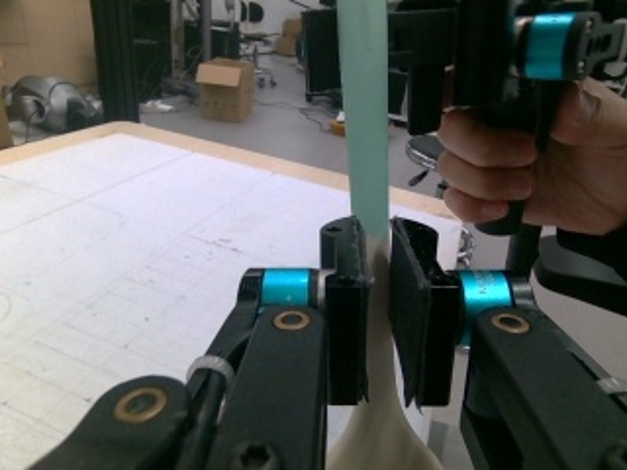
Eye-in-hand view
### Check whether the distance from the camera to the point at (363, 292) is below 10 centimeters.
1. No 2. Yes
2

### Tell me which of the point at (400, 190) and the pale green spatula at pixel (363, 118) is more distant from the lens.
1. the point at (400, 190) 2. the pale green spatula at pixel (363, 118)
1

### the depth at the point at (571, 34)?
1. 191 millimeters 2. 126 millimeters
2

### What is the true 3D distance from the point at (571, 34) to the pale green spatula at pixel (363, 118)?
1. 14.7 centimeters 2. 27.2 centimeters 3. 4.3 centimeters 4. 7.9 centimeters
4

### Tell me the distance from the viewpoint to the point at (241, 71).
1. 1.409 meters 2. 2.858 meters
2

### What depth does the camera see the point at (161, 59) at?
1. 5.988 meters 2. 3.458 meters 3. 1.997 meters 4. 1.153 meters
2

